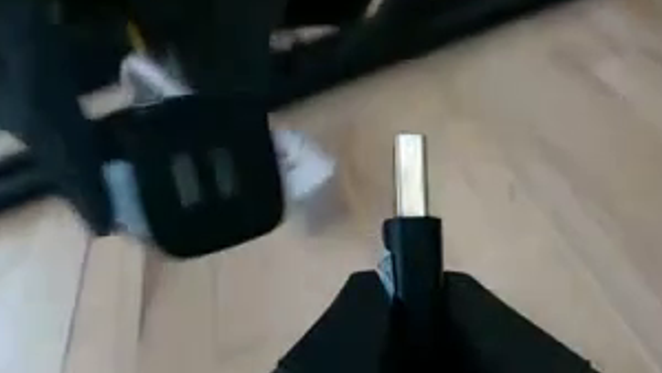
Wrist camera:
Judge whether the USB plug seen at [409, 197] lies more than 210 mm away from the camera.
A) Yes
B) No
B
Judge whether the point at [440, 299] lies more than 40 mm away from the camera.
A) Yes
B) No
A
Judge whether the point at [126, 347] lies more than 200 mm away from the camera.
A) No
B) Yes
B
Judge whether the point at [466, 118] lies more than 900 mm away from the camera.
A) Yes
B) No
B
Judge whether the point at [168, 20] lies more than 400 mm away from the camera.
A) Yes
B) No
B
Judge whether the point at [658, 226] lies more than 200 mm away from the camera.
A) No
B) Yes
B
